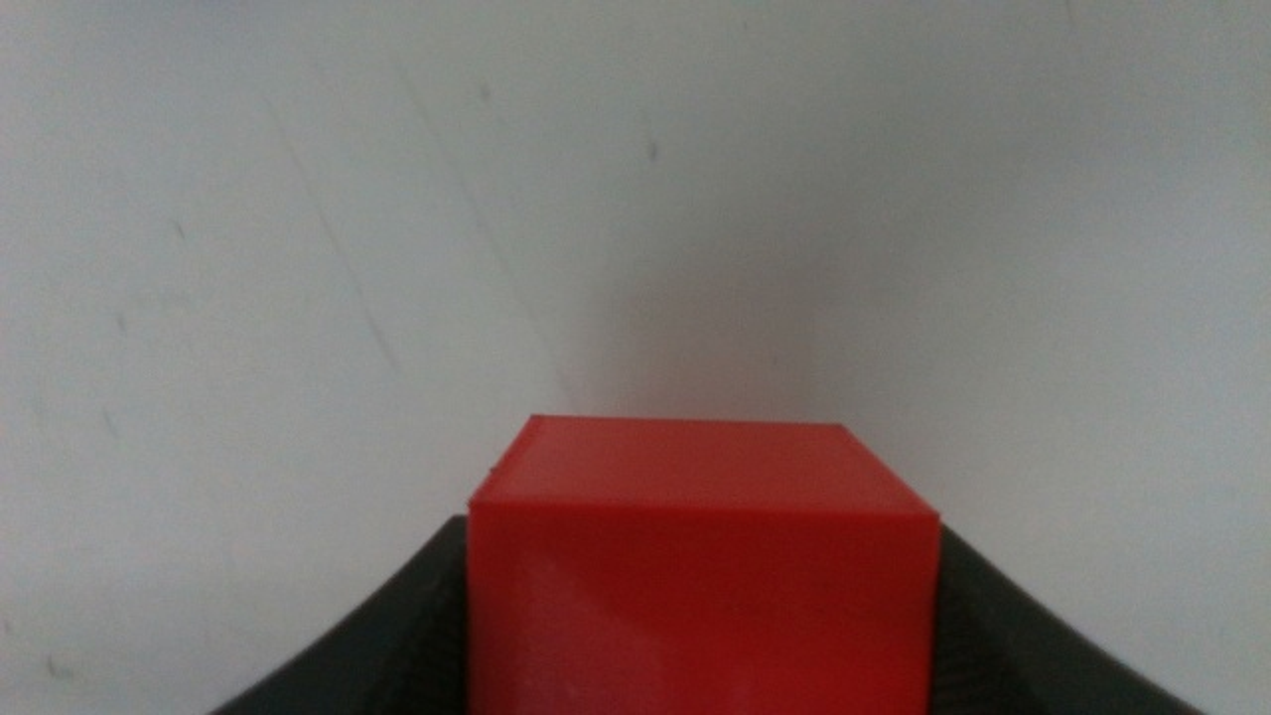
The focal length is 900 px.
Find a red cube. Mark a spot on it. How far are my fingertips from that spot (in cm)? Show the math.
Where the fingertips would meet: pixel (685, 595), depth ≈ 11.9 cm
Red cube: pixel (704, 555), depth ≈ 9.7 cm
Forward = object depth − fingertip depth = 9.7 − 11.9 = -2.2 cm
Right of the fingertips ≈ 0.1 cm
Down from the fingertips ≈ -1.0 cm
Distance = √(forward² + right² + down²) = √((-2.2)² + 0.1² + (-1.0)²) = 2.4 cm
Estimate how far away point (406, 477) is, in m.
0.159
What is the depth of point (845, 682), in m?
0.099
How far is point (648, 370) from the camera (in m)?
0.157
